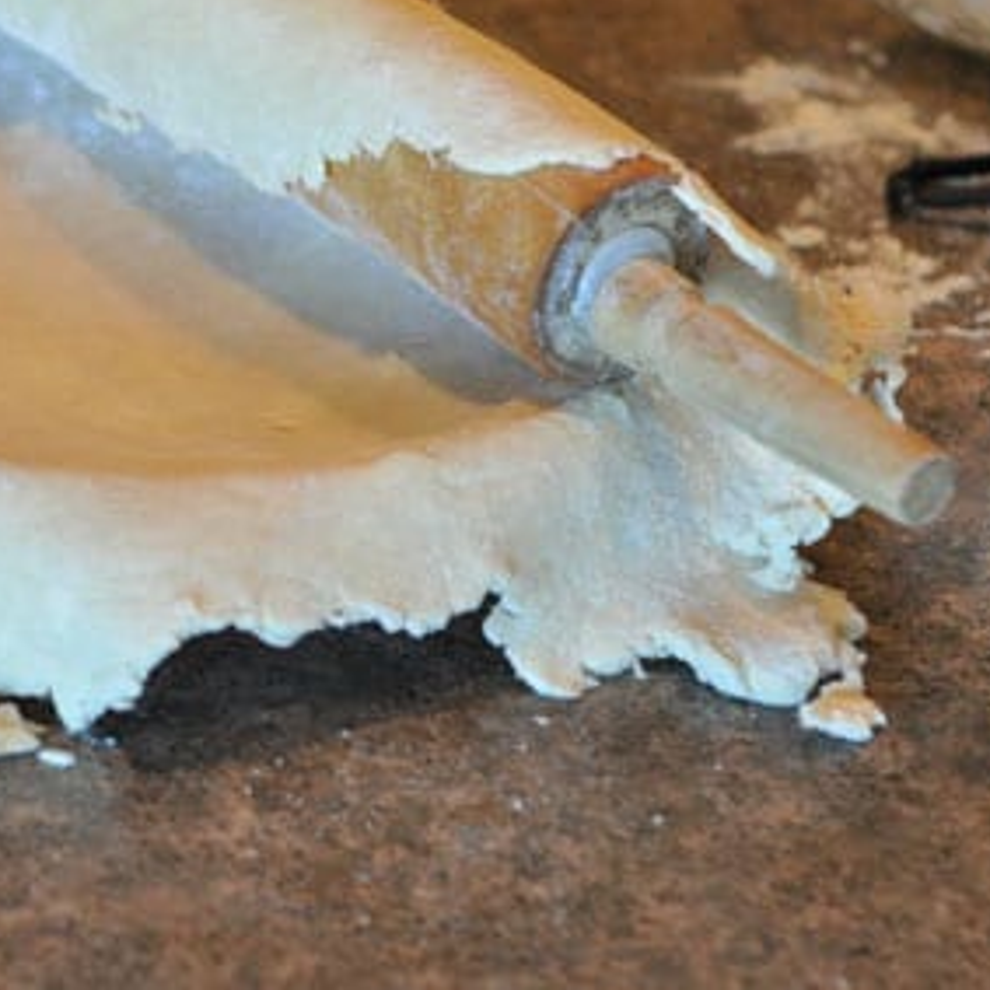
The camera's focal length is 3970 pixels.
| the rolled pie dough located at (68, 358) distance from lens | 854 mm |
| camera-to-wooden rolling pin handle distance | 761 mm |
| the rolling pin located at (397, 131) ↔ the rolled pie dough located at (68, 358) distance | 88 mm |
